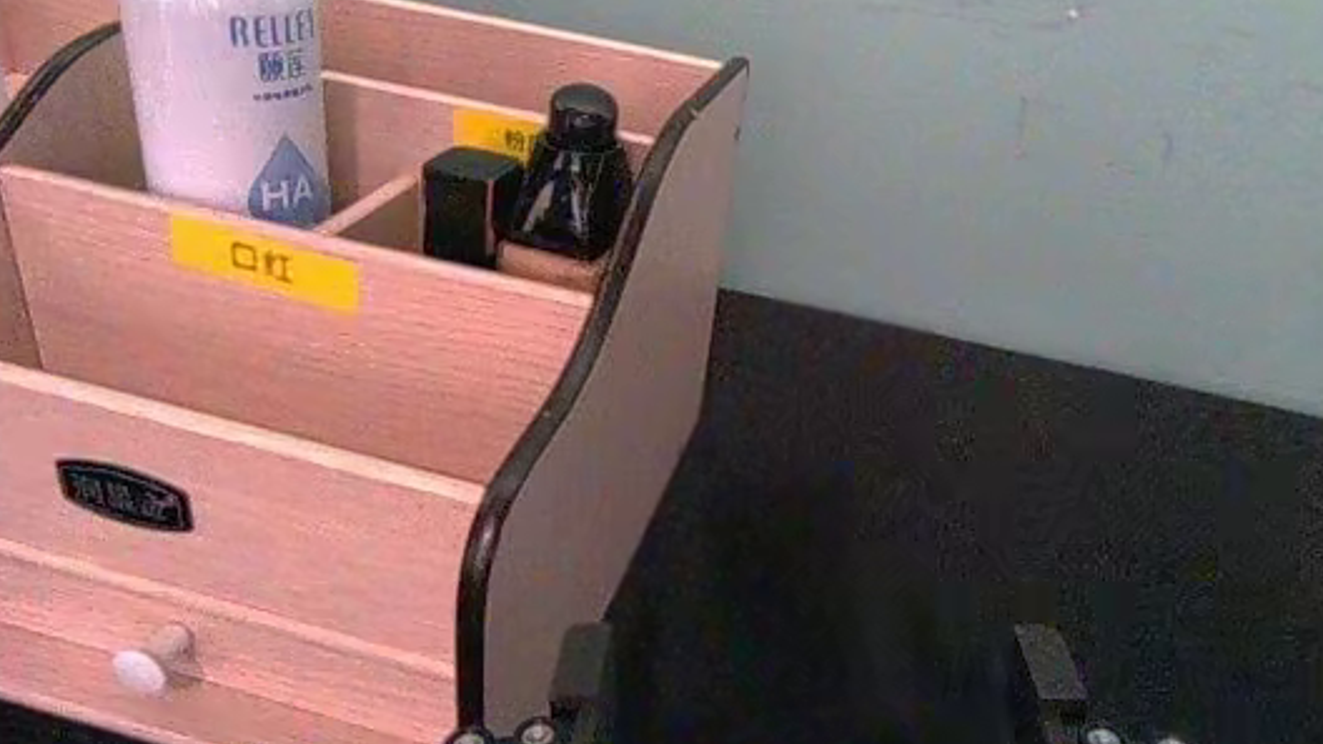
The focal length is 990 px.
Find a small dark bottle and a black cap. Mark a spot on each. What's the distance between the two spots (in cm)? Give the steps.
Small dark bottle: at (577, 179), depth ≈ 24.0 cm
Black cap: at (582, 121), depth ≈ 23.6 cm
Difference in the image plane ≈ 1.3 cm
Depth difference = 24.0 - 23.6 = 0.4 cm
Distance = √(difference in the image plane² + depth difference²) = √(1.3² + 0.4²) = 1.4 cm
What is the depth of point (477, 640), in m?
0.183
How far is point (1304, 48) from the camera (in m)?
0.393
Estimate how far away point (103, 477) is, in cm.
20.2
